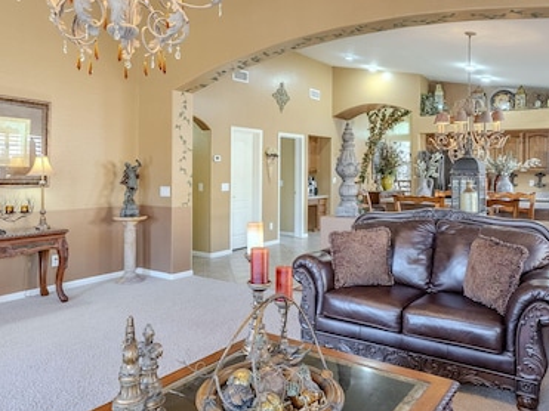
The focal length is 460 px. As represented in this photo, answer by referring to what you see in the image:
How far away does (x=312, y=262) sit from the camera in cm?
333

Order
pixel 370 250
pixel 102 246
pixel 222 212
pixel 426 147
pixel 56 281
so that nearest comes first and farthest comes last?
pixel 370 250, pixel 56 281, pixel 102 246, pixel 222 212, pixel 426 147

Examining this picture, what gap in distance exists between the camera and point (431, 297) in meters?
3.03

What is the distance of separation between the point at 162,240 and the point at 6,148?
78.7 inches

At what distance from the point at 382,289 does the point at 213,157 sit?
438cm

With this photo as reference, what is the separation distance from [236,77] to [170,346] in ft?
16.0

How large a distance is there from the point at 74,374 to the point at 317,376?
1.94m

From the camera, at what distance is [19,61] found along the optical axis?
183 inches

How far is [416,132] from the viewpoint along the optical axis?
9.22m

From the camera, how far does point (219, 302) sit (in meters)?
4.74

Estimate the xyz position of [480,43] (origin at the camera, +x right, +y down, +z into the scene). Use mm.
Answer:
(2638, -2081, 5644)

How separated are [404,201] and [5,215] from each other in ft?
14.7

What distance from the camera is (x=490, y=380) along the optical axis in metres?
2.63

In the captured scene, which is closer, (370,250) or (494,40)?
(370,250)

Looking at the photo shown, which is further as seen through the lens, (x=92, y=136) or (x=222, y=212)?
(x=222, y=212)

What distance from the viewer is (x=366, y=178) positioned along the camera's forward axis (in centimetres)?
940

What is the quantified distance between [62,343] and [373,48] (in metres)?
5.61

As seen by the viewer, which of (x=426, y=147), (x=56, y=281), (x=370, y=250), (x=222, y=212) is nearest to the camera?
(x=370, y=250)

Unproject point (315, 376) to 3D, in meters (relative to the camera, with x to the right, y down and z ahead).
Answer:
(0.17, 0.67, 1.84)

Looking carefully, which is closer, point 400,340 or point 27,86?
point 400,340

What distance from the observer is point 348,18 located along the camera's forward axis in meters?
4.19

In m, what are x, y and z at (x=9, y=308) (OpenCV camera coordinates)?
(-2.55, 0.98, 4.54)

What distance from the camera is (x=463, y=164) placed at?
156 inches
